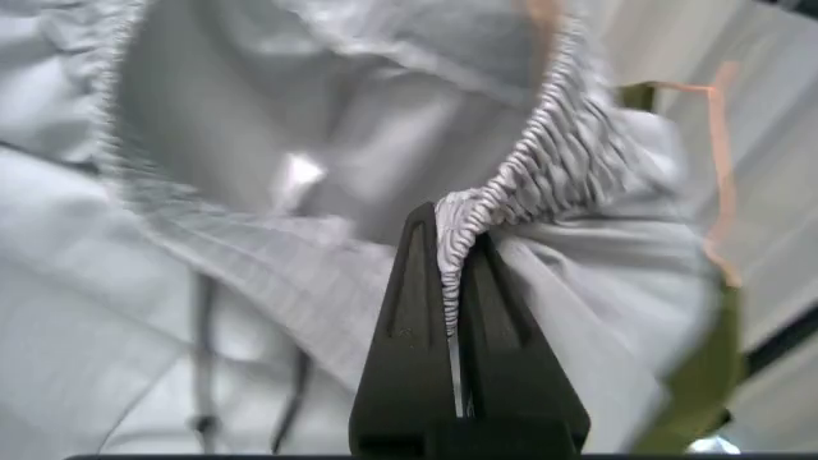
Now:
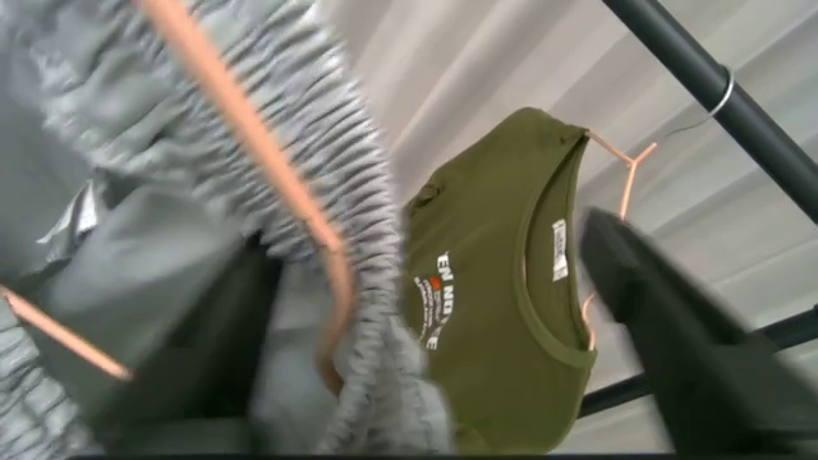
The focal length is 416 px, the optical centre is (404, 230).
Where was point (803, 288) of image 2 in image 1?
out of view
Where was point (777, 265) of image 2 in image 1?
out of view
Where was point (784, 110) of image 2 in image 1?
out of view
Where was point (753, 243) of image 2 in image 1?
out of view
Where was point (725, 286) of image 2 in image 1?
out of view
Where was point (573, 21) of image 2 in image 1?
out of view
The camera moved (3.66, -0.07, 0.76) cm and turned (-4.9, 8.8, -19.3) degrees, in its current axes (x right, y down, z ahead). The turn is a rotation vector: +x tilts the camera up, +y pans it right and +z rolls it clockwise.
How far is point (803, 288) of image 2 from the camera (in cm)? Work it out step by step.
Match in image 1: out of view, so can't triangulate
Estimated depth ≈ 87.9 cm
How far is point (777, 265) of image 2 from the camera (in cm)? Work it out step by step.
Match in image 1: out of view, so can't triangulate
Estimated depth ≈ 88.6 cm
